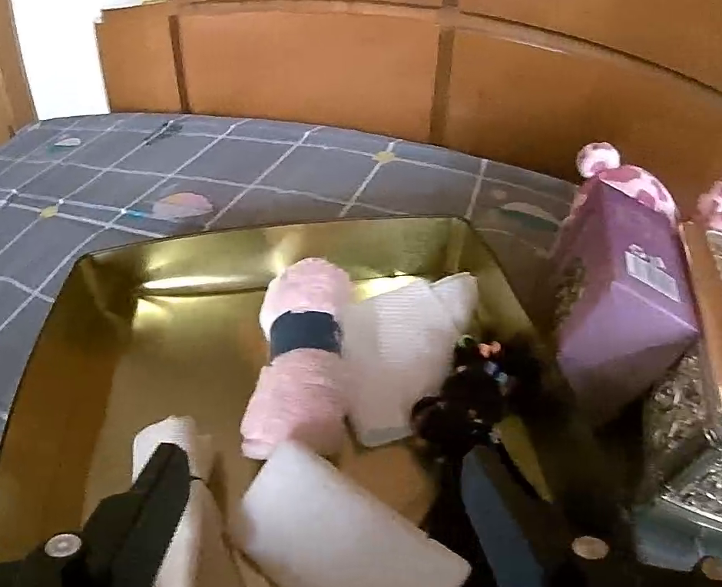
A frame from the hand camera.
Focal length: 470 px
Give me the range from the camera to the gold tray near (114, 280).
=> 30.7 centimeters
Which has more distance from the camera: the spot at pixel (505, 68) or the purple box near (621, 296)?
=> the spot at pixel (505, 68)
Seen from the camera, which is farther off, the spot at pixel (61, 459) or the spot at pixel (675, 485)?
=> the spot at pixel (61, 459)
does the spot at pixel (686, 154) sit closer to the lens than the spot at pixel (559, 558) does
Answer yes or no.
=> no
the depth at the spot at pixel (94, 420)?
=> 24.5 centimeters
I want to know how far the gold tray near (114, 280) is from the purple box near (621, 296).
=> 31.8 centimeters
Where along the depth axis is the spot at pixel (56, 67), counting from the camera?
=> 131.2 centimeters
